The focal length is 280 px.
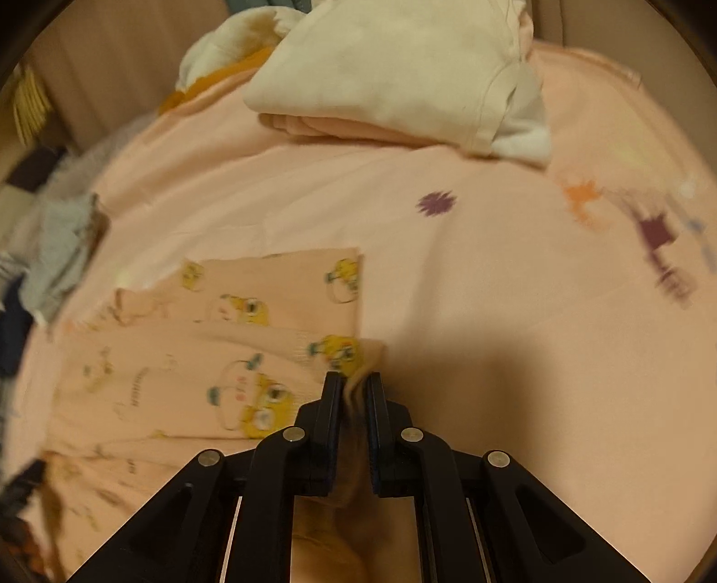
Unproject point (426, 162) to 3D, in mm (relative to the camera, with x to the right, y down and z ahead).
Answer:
(52, -100, 195)

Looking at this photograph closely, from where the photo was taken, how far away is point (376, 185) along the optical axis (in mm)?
192

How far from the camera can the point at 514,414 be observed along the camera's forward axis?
0.312ft

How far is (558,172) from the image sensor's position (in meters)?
0.168

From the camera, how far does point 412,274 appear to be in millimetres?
145

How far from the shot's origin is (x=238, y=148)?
28.2 centimetres

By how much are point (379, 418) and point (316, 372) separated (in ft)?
0.165

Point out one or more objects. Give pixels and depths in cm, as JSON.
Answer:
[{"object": "cream folded garment", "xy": [381, 73], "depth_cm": 17.4}, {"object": "pink bedsheet", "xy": [496, 292], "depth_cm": 12.7}]

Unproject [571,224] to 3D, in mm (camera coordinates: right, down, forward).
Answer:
(137, -46, 140)

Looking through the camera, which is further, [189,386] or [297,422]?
[189,386]

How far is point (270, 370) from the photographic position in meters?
0.127

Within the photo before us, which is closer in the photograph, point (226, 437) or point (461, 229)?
point (226, 437)

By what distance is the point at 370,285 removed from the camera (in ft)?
0.481

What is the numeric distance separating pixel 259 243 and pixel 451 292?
130 mm

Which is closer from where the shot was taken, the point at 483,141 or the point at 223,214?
the point at 483,141

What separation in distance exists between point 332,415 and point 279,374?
52 mm

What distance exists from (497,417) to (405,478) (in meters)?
0.060

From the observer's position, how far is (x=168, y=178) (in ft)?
0.994
